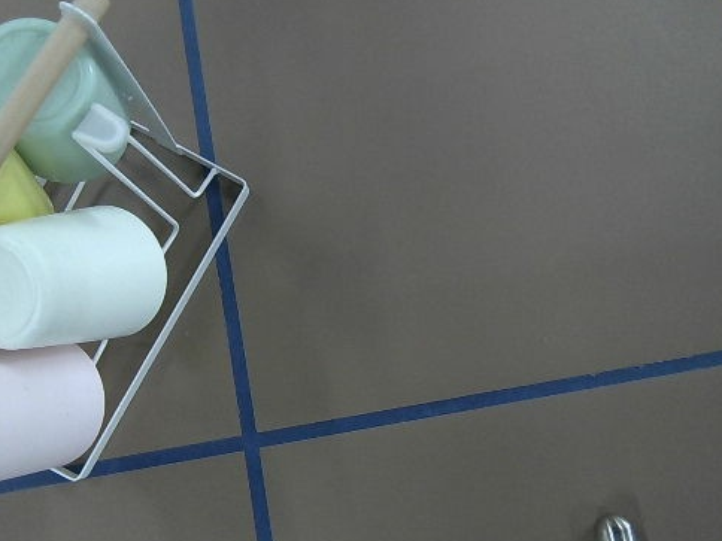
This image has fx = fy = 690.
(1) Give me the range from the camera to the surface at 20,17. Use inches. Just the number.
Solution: 20
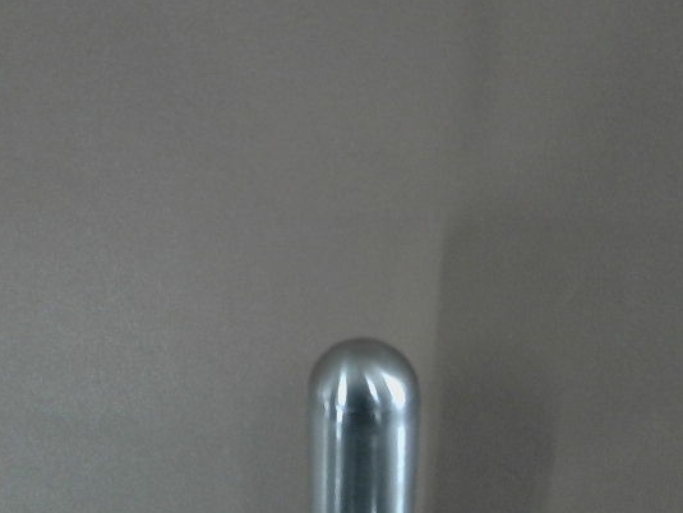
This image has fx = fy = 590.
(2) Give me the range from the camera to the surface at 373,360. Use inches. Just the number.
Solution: 7
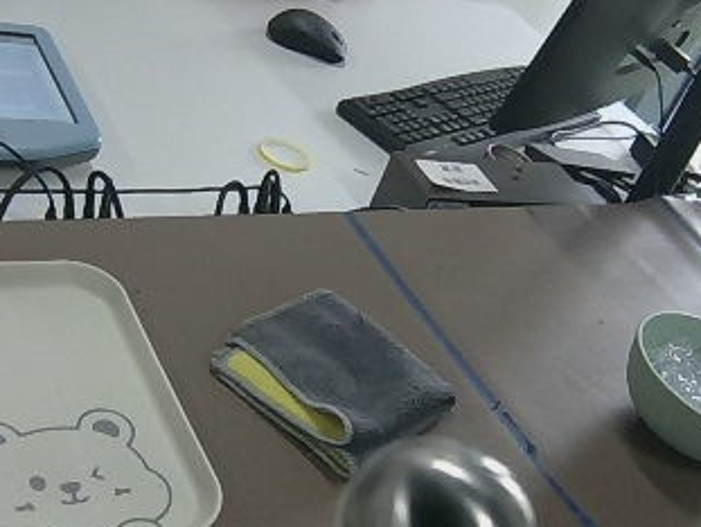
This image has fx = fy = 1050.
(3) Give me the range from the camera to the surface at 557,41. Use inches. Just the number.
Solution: 38
